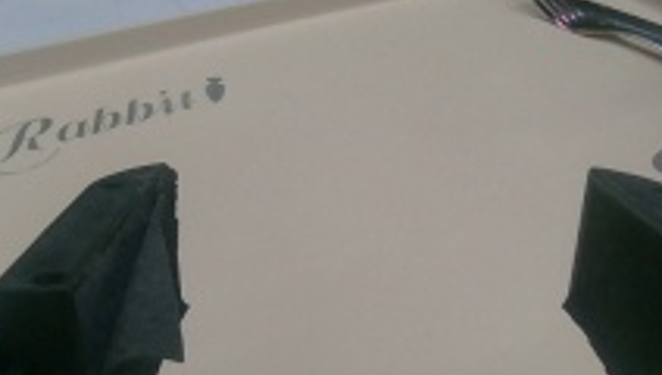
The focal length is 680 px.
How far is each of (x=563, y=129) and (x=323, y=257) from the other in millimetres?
124

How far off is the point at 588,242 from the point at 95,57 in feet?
0.82

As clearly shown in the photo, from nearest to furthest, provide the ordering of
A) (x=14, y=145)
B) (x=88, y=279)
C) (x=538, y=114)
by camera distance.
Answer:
(x=88, y=279) → (x=14, y=145) → (x=538, y=114)

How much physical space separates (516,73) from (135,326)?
25.7cm

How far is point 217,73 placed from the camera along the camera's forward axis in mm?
300

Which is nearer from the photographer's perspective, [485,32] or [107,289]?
[107,289]

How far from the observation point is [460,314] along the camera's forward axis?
197 millimetres

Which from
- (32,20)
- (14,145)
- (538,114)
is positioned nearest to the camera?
(14,145)

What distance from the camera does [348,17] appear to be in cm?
34.9

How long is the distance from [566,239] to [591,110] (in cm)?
8.7

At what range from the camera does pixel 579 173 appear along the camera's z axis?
0.835 ft

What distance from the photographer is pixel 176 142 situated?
0.849 feet

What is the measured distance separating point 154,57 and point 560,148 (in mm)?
179

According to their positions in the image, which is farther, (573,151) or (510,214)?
(573,151)

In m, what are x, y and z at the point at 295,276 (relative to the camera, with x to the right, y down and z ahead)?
(-0.011, 0.028, 0.207)

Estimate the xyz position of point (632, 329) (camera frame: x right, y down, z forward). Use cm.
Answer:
(4.2, 2.0, 9.3)

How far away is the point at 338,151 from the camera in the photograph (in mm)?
259

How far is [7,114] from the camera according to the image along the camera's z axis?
0.27m

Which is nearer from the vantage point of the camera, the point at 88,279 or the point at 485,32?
the point at 88,279

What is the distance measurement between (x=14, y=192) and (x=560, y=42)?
256 millimetres

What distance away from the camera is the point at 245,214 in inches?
8.99

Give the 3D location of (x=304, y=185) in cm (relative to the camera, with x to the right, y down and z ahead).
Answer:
(-0.9, 0.0, 24.2)

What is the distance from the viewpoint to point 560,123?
0.28 metres
